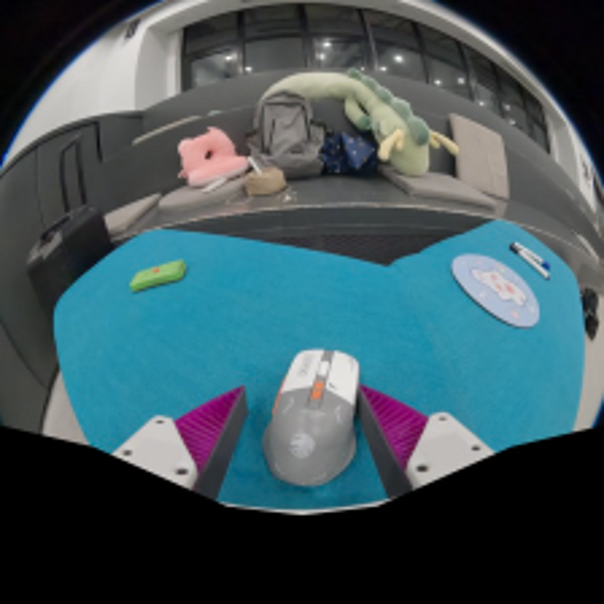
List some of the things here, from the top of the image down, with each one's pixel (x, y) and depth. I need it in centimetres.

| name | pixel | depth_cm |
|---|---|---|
| gray backpack | [287, 136] | 81.2 |
| dark blue bag | [341, 152] | 86.9 |
| pink neck pillow | [208, 157] | 92.4 |
| tan pouch | [268, 179] | 73.6 |
| beige cushion | [430, 184] | 74.9 |
| beige cushion | [184, 198] | 75.3 |
| beige cushion | [119, 219] | 73.1 |
| green box | [171, 270] | 35.6 |

